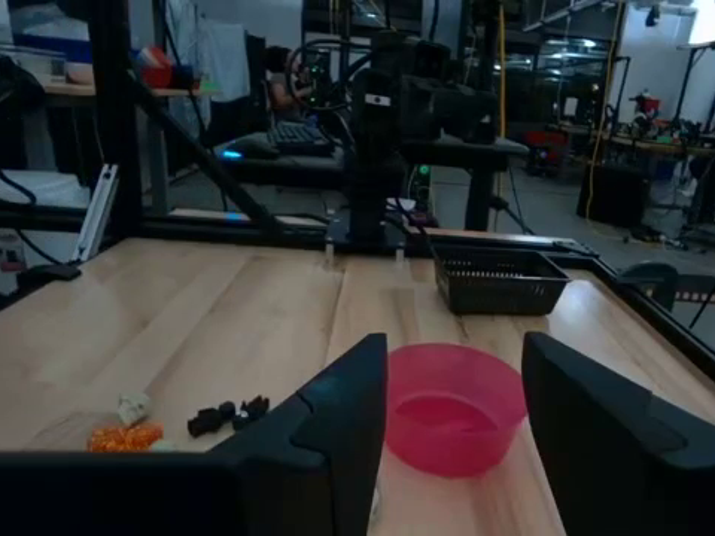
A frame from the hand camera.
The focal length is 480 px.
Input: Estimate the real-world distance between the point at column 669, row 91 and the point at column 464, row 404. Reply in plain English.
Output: The 3D distance between the point at column 669, row 91 and the point at column 464, row 404 comes to 551.4 centimetres.
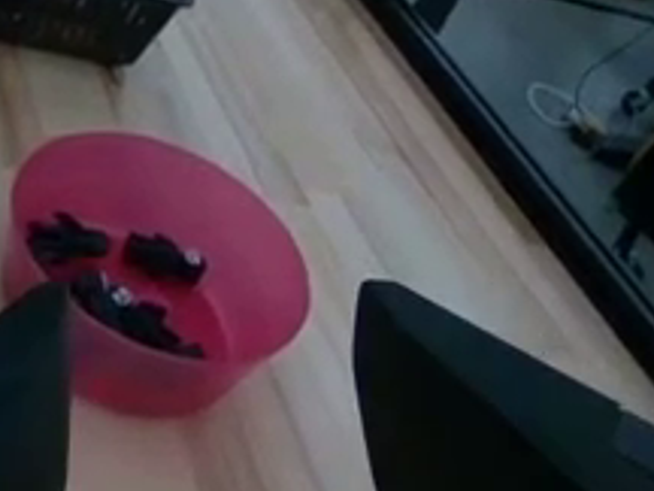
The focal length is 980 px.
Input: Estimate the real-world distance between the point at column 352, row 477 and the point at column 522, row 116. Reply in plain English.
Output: The 3D distance between the point at column 352, row 477 and the point at column 522, row 116 comes to 252.4 centimetres.
